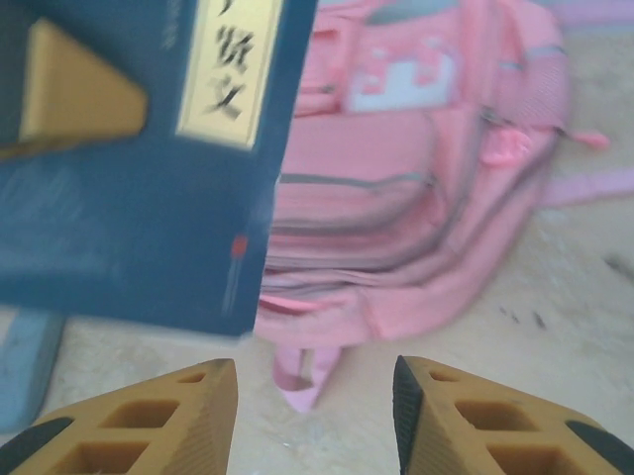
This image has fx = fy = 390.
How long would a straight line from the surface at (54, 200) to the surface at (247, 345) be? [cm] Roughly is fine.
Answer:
26 cm
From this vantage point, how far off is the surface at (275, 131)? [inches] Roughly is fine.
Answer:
6 in
